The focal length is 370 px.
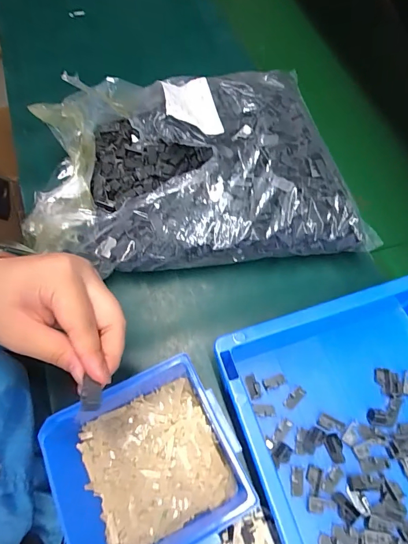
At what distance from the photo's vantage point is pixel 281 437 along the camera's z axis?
31.5 cm

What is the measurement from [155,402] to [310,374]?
14.3 centimetres

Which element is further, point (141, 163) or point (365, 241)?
point (141, 163)

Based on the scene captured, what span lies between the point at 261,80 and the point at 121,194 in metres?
0.203

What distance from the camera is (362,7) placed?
0.712m

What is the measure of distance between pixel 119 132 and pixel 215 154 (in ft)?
0.527

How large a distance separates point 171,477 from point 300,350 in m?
0.158

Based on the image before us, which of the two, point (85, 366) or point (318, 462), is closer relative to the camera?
point (85, 366)

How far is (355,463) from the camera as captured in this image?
11.93 inches

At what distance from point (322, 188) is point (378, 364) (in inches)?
6.95

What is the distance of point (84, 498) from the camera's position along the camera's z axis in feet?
0.967

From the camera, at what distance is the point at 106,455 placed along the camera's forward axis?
311mm

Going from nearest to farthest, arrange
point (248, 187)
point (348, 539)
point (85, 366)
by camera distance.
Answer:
point (85, 366) → point (348, 539) → point (248, 187)

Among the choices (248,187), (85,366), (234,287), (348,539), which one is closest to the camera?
(85,366)

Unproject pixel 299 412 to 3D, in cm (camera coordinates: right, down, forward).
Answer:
(8.4, 12.3, 32.6)

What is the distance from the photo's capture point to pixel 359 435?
1.030 feet

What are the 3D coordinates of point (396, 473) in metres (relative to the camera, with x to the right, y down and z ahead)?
(0.156, 0.163, 0.301)

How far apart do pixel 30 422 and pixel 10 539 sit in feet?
0.262

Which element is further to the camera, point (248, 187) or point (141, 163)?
point (141, 163)

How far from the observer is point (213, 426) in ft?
1.060

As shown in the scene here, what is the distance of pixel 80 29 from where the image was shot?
56.9 cm

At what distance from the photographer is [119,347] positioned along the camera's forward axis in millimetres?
245

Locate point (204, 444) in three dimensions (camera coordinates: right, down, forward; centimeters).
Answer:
(0.0, 14.8, 31.9)
